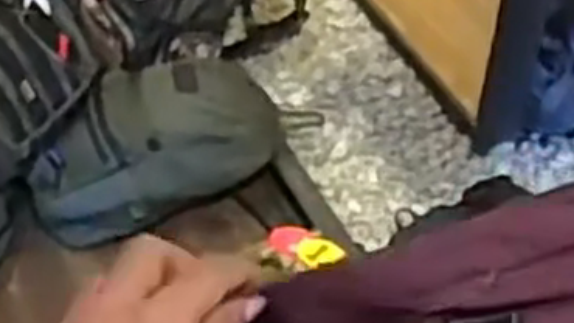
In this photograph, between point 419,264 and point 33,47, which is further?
point 33,47

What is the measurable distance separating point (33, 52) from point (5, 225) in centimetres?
29.2

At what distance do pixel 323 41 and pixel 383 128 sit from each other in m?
0.268

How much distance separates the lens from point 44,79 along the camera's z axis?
1.885 meters

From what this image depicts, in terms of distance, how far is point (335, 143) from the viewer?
2.143 metres

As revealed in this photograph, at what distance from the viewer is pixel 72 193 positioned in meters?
1.899

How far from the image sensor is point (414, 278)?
467mm

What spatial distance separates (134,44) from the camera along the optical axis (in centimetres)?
212.4

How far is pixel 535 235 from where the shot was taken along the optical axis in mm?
442

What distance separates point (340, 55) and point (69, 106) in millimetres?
618

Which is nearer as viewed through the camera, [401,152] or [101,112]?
[101,112]

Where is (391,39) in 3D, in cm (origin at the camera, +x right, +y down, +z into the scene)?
(20.7, -24.1, 226.1)

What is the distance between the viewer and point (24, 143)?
5.827 feet

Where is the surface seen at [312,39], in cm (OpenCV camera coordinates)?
(5.2, -25.0, 233.9)

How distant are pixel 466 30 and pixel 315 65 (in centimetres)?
33.9

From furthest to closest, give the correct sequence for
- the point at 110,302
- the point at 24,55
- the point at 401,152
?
1. the point at 401,152
2. the point at 24,55
3. the point at 110,302

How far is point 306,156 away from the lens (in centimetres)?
212.9

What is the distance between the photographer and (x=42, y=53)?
6.189ft

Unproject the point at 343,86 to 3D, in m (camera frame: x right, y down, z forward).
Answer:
(0.110, -0.146, 2.216)

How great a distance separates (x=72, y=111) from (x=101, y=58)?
17.3cm

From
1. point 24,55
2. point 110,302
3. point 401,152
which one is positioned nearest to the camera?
point 110,302

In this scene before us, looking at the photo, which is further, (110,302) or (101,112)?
(101,112)

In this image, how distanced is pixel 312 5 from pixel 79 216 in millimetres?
779
